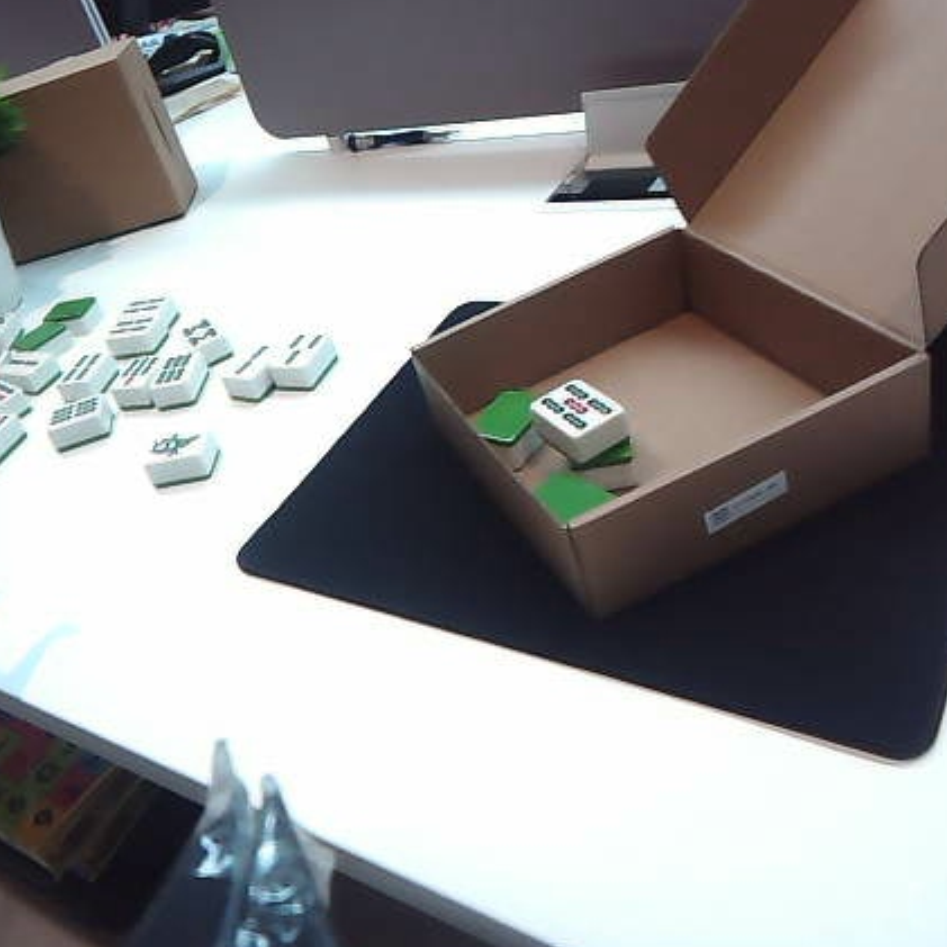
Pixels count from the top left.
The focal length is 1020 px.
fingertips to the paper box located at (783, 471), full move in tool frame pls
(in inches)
right 7.9 / down 7.2 / forward 12.7
